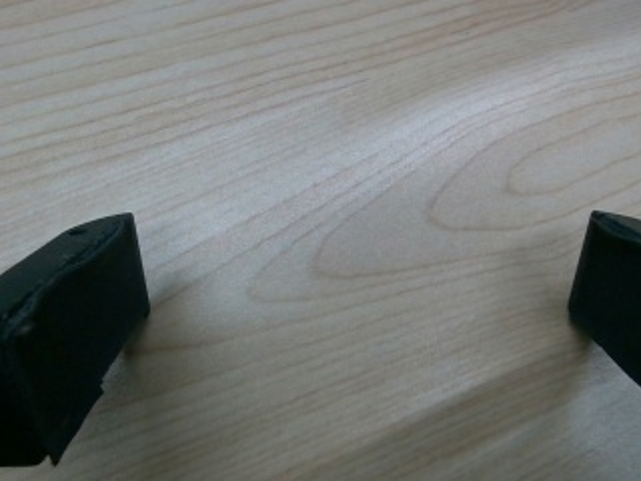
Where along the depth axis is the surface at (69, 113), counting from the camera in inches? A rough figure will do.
5
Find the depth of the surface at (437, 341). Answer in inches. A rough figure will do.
4
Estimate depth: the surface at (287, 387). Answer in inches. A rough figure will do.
4
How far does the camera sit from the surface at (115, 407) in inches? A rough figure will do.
4
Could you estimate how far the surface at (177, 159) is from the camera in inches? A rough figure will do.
5
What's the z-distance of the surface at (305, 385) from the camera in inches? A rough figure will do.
4
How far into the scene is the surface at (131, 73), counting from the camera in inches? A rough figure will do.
5
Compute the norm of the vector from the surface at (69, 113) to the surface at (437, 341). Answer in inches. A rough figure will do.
5
